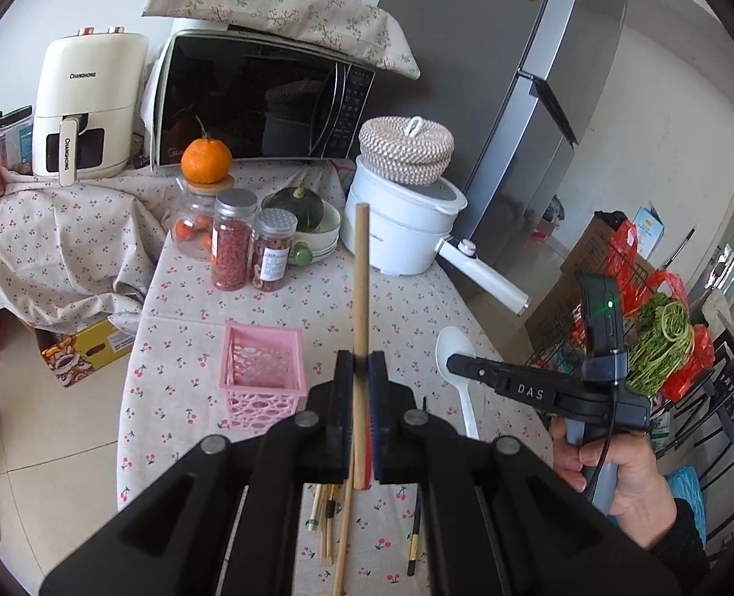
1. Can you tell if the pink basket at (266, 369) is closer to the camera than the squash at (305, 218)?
yes
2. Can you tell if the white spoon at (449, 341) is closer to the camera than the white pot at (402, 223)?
yes
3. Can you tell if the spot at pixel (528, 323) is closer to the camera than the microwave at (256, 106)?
no
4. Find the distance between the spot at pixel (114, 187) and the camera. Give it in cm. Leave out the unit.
37.3
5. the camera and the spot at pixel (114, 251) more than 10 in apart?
yes
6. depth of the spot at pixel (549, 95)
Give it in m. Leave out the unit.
0.504
